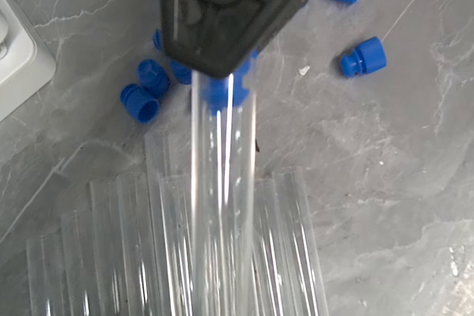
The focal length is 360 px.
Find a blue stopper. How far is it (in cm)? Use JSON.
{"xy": [366, 58], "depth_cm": 18.2}
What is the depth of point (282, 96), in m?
0.20
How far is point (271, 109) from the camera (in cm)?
19.8
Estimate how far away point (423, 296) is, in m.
0.17
